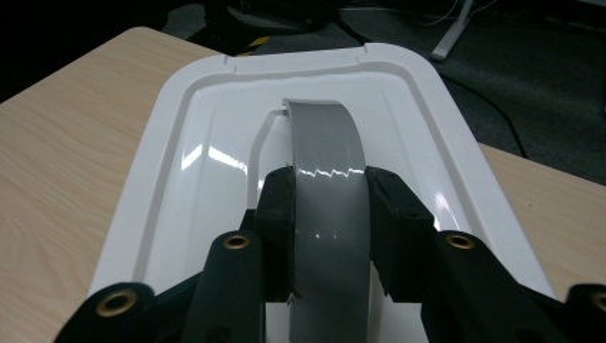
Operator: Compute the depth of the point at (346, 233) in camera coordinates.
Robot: From the lens, the point at (346, 233) is about 94 mm away.
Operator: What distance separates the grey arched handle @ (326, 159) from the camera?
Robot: Seen from the camera, the grey arched handle @ (326, 159) lies at a depth of 112 mm.
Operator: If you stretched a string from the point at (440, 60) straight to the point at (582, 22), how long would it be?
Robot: The 3D distance between the point at (440, 60) and the point at (582, 22) comes to 881 mm.
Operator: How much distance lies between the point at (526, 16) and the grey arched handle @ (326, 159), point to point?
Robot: distance from the point at (526, 16) to the grey arched handle @ (326, 159) is roughly 2244 mm
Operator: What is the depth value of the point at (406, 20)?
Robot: The point at (406, 20) has a depth from the camera of 1765 mm.
